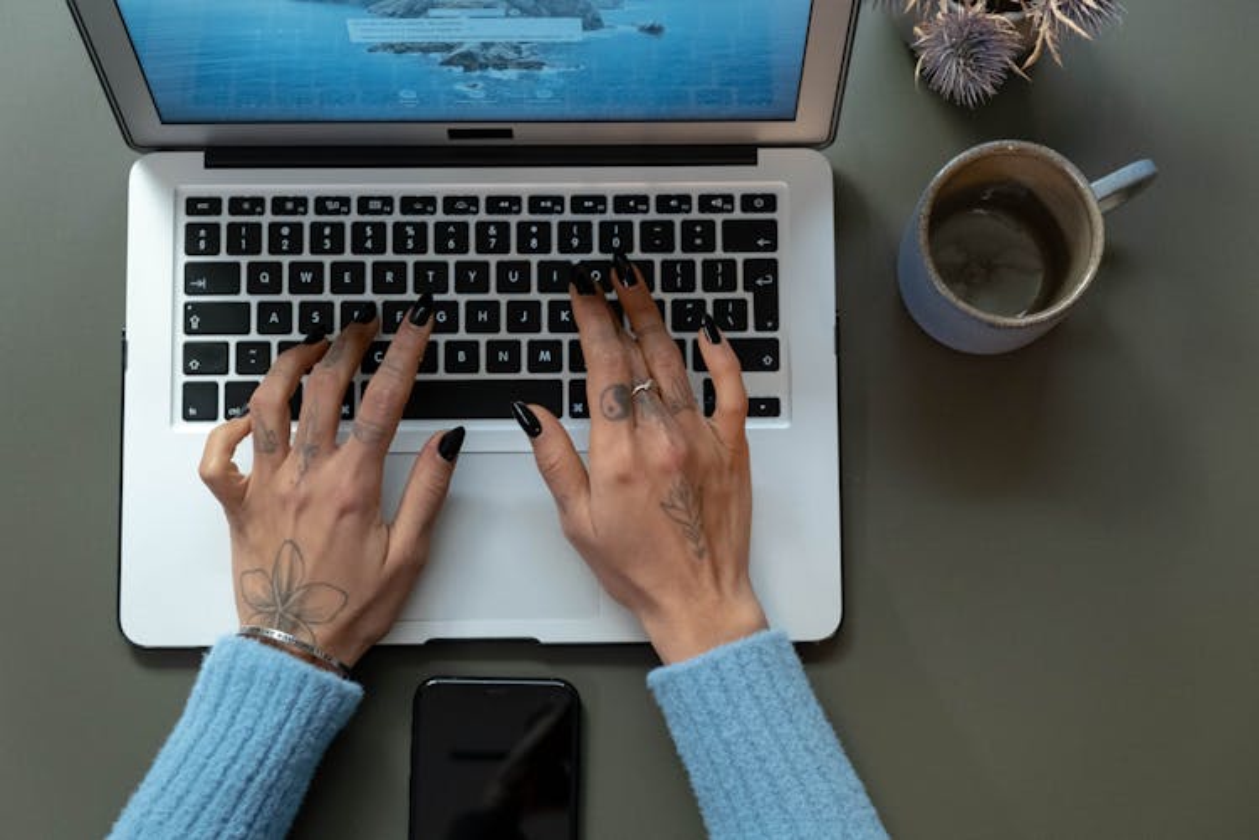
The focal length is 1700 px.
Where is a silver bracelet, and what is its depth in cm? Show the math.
Pixel: (296, 645)
Opposite edges: (245, 625), (348, 667)
Apparent size = sqrt((348 - 245)^2 + (667 - 625)^2) = 111 px
Real size ≈ 4.8 cm
Depth = focal length * real size / apparent size = 1700 * 4.8 / 111 = 73.5 cm
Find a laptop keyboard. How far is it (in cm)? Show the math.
Pixel: (472, 286)
Opposite edges: (180, 296), (774, 281)
Apparent size = sqrt((774 - 180)^2 + (296 - 281)^2) = 594 px
Real size ≈ 27.0 cm
Depth = focal length * real size / apparent size = 1700 * 27.0 / 594 = 77.3 cm
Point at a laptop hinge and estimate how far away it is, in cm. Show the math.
Pixel: (472, 157)
Opposite edges: (205, 157), (754, 152)
Apparent size = sqrt((754 - 205)^2 + (157 - 152)^2) = 549 px
Real size ≈ 25.2 cm
Depth = focal length * real size / apparent size = 1700 * 25.2 / 549 = 78.0 cm
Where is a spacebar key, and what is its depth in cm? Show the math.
Pixel: (479, 399)
Opposite edges: (407, 402), (563, 393)
Apparent size = sqrt((563 - 407)^2 + (402 - 393)^2) = 156 px
Real size ≈ 7.0 cm
Depth = focal length * real size / apparent size = 1700 * 7.0 / 156 = 76.3 cm
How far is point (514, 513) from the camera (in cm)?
76.4
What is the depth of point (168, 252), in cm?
77.4
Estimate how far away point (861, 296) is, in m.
0.792
